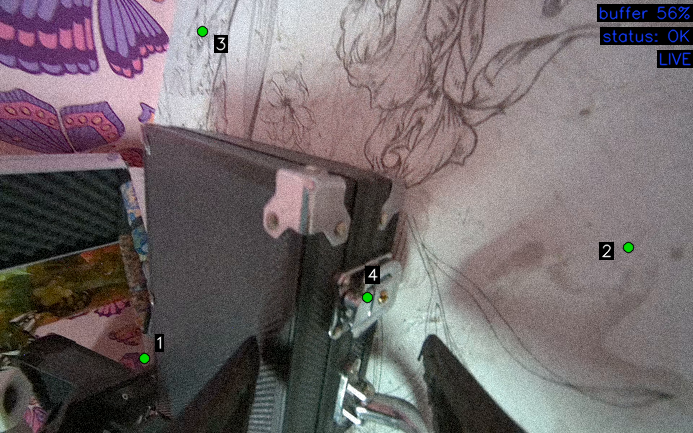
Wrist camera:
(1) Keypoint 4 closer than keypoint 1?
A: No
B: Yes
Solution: B
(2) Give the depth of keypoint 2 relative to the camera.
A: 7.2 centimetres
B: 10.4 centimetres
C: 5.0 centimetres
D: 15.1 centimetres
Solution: A
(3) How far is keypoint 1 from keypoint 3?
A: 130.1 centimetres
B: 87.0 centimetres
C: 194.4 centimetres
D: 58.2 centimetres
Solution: B
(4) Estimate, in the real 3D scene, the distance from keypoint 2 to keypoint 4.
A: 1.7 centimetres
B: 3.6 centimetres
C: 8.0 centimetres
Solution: C
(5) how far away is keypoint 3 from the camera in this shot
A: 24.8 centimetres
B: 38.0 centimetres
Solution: A
